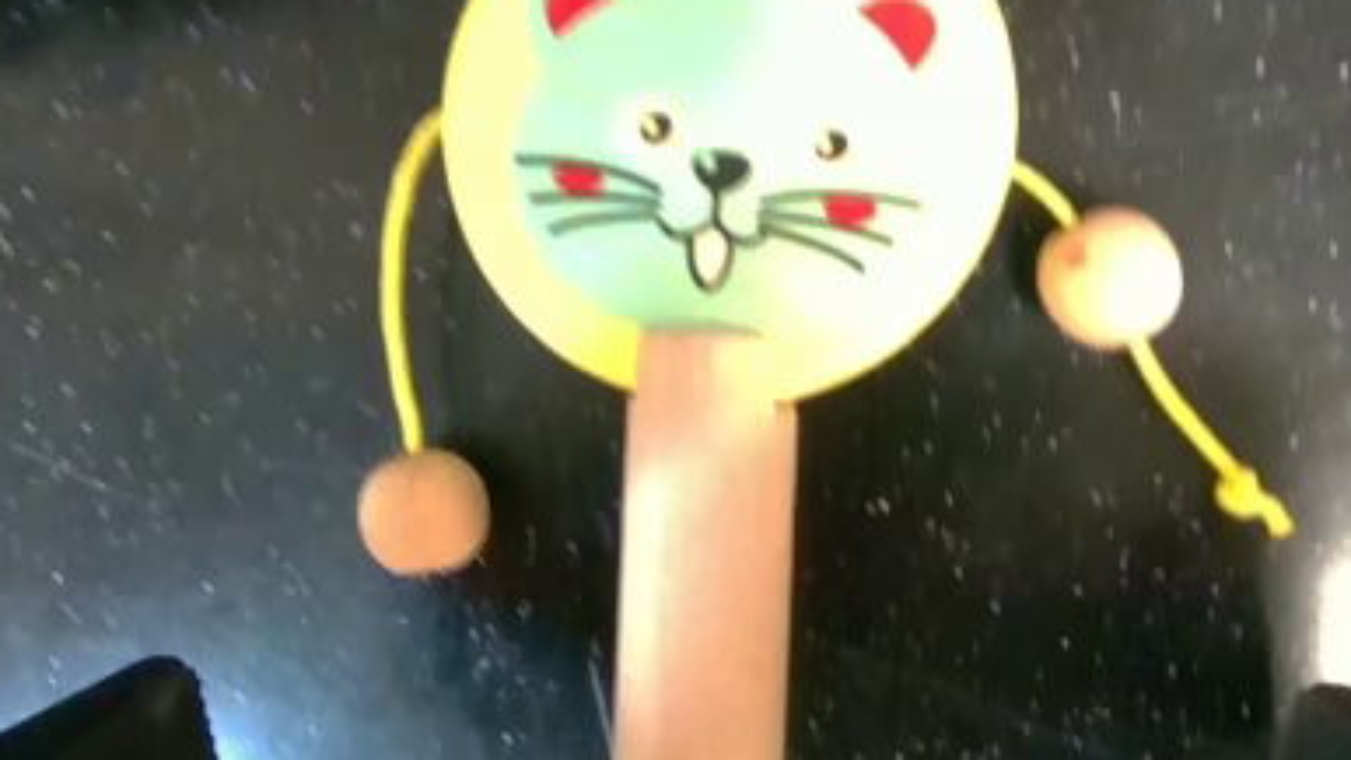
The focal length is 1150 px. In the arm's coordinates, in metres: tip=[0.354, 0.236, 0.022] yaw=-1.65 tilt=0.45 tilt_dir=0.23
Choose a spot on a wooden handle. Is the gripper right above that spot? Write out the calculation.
Wooden handle: pixel (694, 681)
Where the gripper would land: (746, 692)
Gap right in the image ≈ -0.004 m
Gap up in the image ≈ 0.003 m
Image right, in the arm's axes = (cos(yaw), sin(yaw)) = (cos(-1.65), sin(-1.65)) = (-0.079, -0.997)
Image up, in the arm's axes = (-sin(yaw), cos(yaw)) = (0.997, -0.079)
Move = gap right × image right + gap up × image up = -0.004 × (-0.079, -0.997) + 0.003 × (0.997, -0.079) = (0.003, 0.004) m
Target = tip + move = (0.354, 0.236) + (0.003, 0.004) = (0.357, 0.240) m
Length of the move = √(0.003² + 0.004²) = 0.005 m
Lined up (within 0.02 m)? 0.005 < 0.02, so yes
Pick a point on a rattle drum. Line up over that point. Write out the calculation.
Rattle drum: pixel (719, 173)
Where the gripper would land: (746, 692)
Gap right in the image ≈ -0.004 m
Gap up in the image ≈ 0.045 m
Image right, in the arm's axes = (cos(yaw), sin(yaw)) = (cos(-1.65), sin(-1.65)) = (-0.079, -0.997)
Image up, in the arm's axes = (-sin(yaw), cos(yaw)) = (0.997, -0.079)
Move = gap right × image right + gap up × image up = -0.004 × (-0.079, -0.997) + 0.045 × (0.997, -0.079) = (0.045, 0.000) m
Target = tip + move = (0.354, 0.236) + (0.045, 0.000) = (0.399, 0.236) m
Length of the move = √(0.045² + 0.000²) = 0.045 m
Lined up already (within 0.02 m)? 0.045 ≥ 0.02, so no
